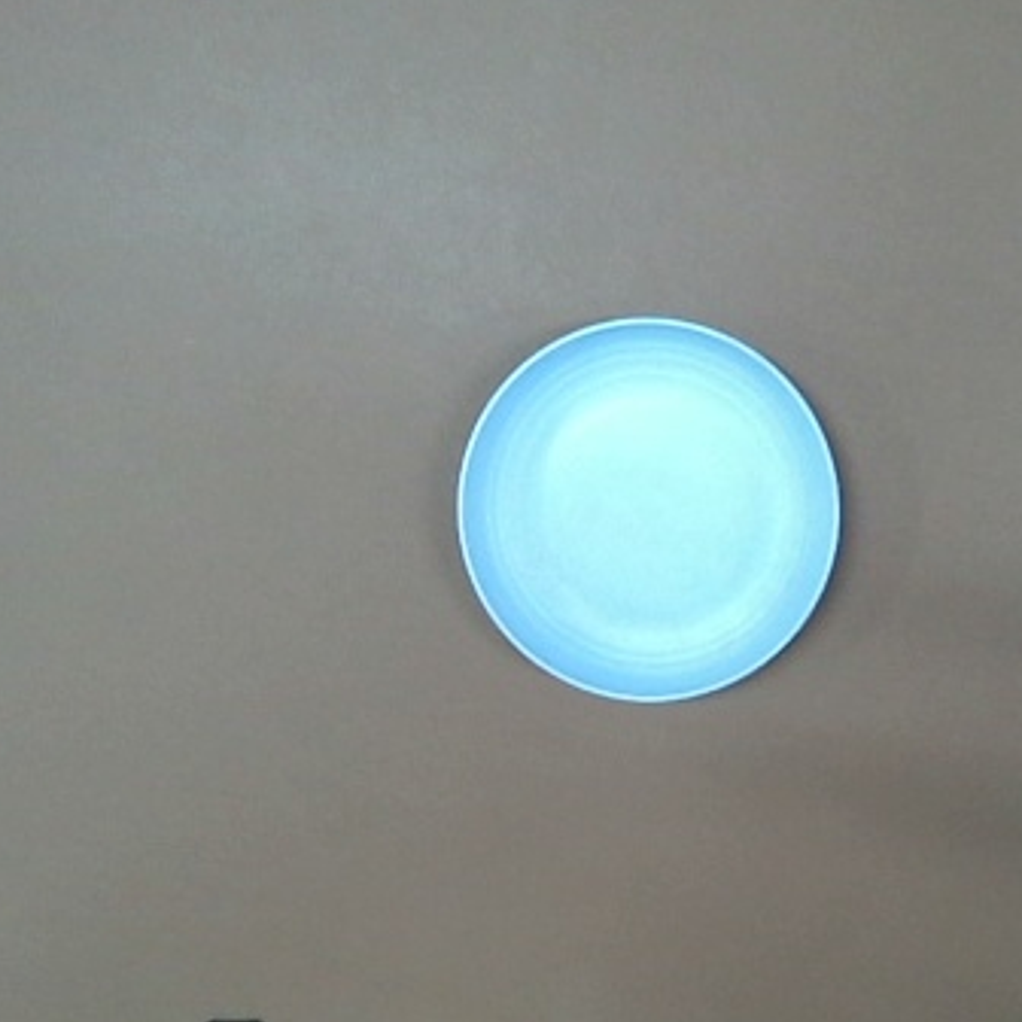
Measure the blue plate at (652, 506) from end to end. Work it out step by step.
Actual size ≈ 20.2 cm
Edges: (649, 320), (649, 701)
Apparent size = 701 − 320 = 381 px
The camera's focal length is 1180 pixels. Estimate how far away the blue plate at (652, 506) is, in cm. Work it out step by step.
Depth = focal length × actual size ÷ apparent size = 1180 × 20.2 ÷ 381 = 62.6 cm
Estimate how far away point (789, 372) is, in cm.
62.2
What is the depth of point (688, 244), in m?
0.613
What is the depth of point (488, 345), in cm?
62.9
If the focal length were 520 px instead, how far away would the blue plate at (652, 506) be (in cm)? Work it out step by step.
Depth = focal length × actual size ÷ apparent size = 520 × 20.2 ÷ 381 = 27.6 cm
